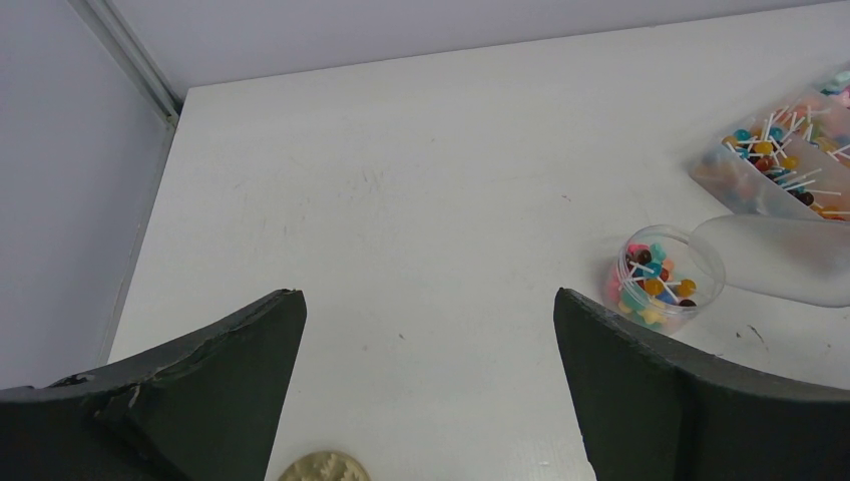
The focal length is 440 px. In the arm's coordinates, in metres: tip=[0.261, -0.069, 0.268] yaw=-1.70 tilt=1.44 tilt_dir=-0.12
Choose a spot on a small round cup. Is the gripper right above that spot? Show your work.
Small round cup: pixel (657, 250)
Going straight down, the gripper lands at: (449, 428)
Gap right in the image ≈ 0.192 m
Gap up in the image ≈ 0.144 m
Image right, in the arm's axes = (cos(yaw), sin(yaw)) = (cos(-1.70), sin(-1.70)) = (-0.129, -0.992)
Image up, in the arm's axes = (-sin(yaw), cos(yaw)) = (0.992, -0.129)
Move = gap right * image right + gap up * image up = 0.192 * (-0.129, -0.992) + 0.144 * (0.992, -0.129) = (0.118, -0.209) m
Goal = tip + move = (0.261, -0.069) + (0.118, -0.209) = (0.379, -0.278) m
Length of the move = sqrt(0.118^2 + (-0.209)^2) = 0.240 m
Lined up (within 0.02 m)? 0.240 >= 0.02, so no
